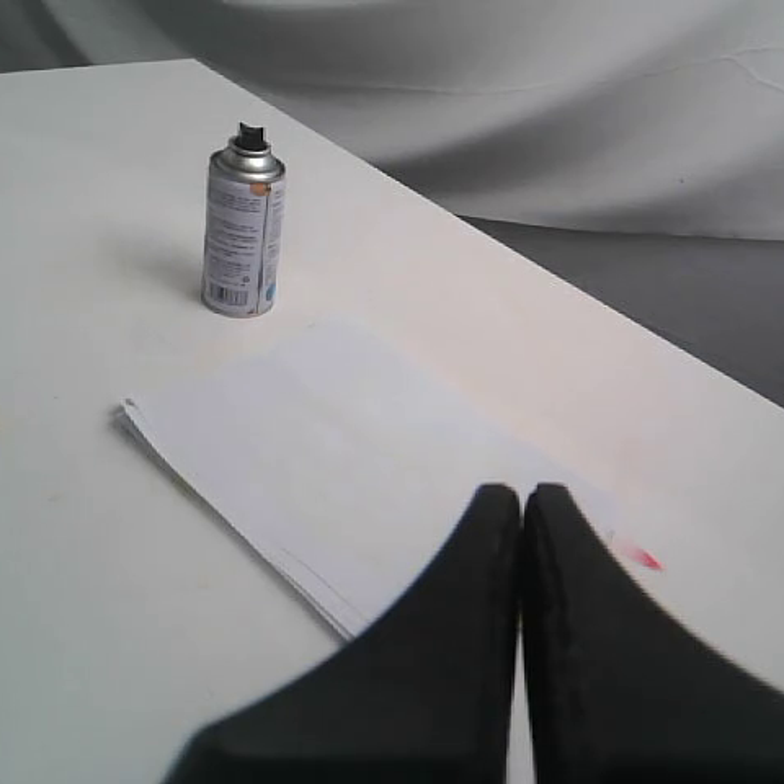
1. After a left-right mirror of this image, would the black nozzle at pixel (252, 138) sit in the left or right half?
Right
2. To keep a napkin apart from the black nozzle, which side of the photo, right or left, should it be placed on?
Right
